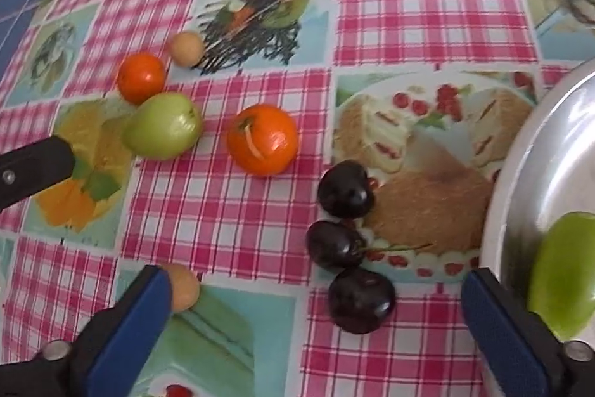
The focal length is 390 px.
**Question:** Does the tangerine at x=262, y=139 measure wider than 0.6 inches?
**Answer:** yep

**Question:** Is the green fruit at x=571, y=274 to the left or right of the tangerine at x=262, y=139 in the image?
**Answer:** right

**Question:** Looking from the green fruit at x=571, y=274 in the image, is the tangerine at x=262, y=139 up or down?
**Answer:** up

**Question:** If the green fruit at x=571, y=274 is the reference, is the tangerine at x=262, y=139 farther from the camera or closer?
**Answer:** farther

